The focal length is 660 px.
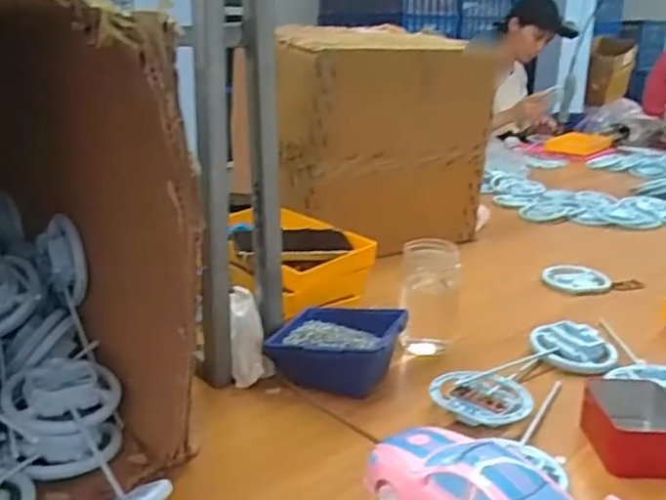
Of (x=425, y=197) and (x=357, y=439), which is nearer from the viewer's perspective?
(x=357, y=439)

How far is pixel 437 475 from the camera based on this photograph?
486 mm

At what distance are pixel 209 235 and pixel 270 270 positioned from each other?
0.284 ft

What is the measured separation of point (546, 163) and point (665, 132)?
58.2 centimetres

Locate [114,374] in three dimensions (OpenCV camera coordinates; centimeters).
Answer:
(-22.1, 12.6, 67.2)

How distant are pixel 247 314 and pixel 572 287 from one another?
1.721ft

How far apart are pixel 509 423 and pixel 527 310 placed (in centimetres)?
31.9

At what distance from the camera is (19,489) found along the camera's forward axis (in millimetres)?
554

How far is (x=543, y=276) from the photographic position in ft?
3.472

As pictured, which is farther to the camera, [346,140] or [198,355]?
[346,140]

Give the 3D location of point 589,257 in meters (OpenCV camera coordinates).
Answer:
(0.453, 0.013, 1.171)

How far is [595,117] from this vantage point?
7.438 feet

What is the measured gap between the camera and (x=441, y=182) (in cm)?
116.3

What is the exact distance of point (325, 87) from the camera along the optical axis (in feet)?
3.289

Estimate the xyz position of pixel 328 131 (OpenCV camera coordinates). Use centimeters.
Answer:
(-0.7, -18.6, 103.6)

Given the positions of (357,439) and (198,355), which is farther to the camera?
(198,355)

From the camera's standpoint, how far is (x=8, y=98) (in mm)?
930

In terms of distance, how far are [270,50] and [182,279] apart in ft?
0.858

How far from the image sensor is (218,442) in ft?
2.198

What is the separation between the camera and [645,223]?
1312 mm

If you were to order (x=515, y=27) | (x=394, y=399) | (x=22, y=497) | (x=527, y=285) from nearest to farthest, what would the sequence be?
(x=22, y=497), (x=394, y=399), (x=527, y=285), (x=515, y=27)

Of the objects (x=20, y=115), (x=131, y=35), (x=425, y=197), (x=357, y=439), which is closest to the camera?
(x=131, y=35)

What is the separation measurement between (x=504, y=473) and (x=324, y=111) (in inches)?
26.73
